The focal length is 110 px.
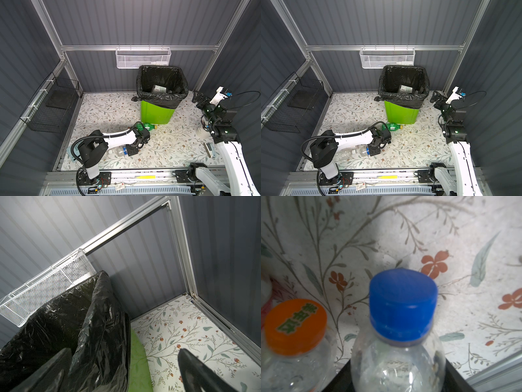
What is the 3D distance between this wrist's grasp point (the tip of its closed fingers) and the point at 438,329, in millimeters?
46

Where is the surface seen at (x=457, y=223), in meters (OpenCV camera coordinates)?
(0.035, -0.035, 0.057)

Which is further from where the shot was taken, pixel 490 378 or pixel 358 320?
pixel 490 378

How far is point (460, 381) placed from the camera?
0.199 feet

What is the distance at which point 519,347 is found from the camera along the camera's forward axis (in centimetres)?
9.7

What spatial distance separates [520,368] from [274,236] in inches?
10.06

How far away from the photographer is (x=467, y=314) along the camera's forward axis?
8.7 cm

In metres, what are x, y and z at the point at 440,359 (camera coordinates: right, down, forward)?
(0.035, 0.044, 0.076)

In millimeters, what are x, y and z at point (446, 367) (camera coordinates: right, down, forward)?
(37, 46, 71)

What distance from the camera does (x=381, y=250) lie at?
72 mm

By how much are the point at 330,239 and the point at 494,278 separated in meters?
0.109

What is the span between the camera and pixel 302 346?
6.8cm

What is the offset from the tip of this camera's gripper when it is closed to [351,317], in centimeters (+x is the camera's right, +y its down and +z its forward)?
(-4.4, -2.9, 1.9)

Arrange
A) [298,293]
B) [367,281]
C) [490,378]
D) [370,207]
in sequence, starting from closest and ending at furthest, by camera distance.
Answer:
[370,207] → [367,281] → [298,293] → [490,378]

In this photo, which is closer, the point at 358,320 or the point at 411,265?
the point at 411,265

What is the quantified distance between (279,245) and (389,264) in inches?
3.15

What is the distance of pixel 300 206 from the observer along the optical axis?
0.218 feet

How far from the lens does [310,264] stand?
8.7 centimetres

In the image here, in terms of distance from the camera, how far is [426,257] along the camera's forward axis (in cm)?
6.9

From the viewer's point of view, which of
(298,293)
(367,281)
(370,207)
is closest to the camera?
(370,207)

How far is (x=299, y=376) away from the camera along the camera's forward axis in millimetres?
85

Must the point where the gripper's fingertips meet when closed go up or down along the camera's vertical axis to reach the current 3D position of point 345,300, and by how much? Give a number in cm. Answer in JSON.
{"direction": "up", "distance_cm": 4.5}

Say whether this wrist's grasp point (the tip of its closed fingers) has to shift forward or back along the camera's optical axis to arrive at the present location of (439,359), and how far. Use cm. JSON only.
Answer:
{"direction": "back", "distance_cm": 1.9}

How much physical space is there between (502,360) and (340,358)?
0.207 m

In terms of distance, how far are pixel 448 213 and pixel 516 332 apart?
0.109 metres

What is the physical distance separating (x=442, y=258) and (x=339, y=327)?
0.121m

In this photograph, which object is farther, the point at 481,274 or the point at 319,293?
the point at 319,293
